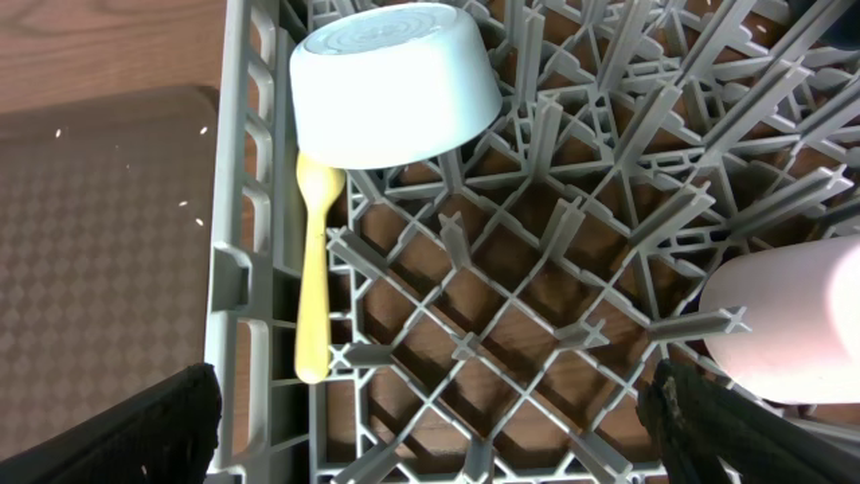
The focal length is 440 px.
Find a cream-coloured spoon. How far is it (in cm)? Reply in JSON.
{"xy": [320, 179], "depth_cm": 27.4}
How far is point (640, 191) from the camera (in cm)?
27.1
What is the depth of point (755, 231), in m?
0.23
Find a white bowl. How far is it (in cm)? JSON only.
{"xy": [398, 98], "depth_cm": 19.6}
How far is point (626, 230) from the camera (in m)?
0.26
